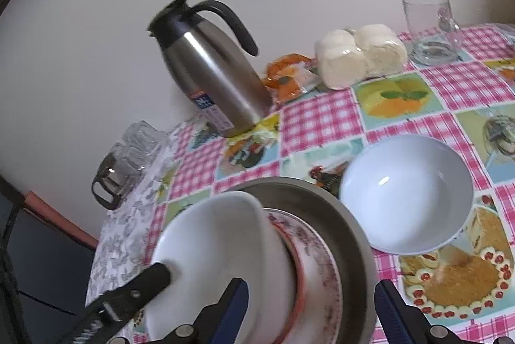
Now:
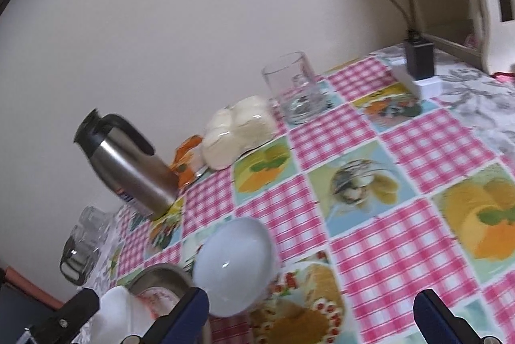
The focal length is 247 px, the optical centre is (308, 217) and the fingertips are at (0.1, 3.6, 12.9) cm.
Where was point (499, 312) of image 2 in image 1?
out of view
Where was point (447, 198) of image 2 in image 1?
out of view
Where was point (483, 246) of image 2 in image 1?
out of view
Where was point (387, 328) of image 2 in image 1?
out of view
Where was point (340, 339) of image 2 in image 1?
[508, 294]
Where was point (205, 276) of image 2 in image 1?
[355, 194]
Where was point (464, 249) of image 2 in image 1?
out of view
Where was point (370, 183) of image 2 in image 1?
out of view
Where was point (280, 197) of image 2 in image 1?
[427, 130]
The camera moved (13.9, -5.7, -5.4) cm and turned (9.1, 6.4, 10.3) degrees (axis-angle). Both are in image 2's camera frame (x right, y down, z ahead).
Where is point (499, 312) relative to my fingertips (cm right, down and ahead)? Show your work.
Same point in image 1: out of view, so can't triangulate
Depth by eye ≈ 16.6 cm
Right of the camera ≈ 17.7 cm
Down from the camera ≈ 8.8 cm
Offset = (right, down, depth) − fingertips = (17.7, 8.8, 16.6) − (0.1, 3.6, 12.9) = (17.6, 5.2, 3.7) cm
Is that point where the fingertips would close? no
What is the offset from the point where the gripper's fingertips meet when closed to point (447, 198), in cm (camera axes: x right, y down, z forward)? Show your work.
Same point in image 1: out of view, so can't triangulate
Depth by eye ≈ 24.8 cm
Right of the camera ≈ 15.8 cm
Down from the camera ≈ -2.1 cm
Offset = (right, down, depth) − fingertips = (15.8, -2.1, 24.8) − (0.1, 3.6, 12.9) = (15.7, -5.7, 11.9) cm
Is that point where the fingertips would close? no
